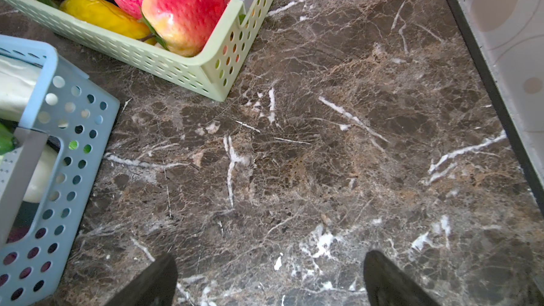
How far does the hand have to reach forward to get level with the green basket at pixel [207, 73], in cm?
Looks like 11.8 centimetres.
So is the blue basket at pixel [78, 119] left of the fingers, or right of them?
Left for the blue basket at pixel [78, 119].
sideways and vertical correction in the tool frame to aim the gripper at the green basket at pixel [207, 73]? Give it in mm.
It's 51 millimetres to the left and 61 millimetres up in the gripper's frame.
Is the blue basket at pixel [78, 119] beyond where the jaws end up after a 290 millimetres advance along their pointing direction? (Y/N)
N
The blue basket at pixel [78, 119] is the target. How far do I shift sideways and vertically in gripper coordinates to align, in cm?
To center the blue basket at pixel [78, 119] on the tool axis, the gripper moves 17.7 centimetres to the left and 2.3 centimetres up.
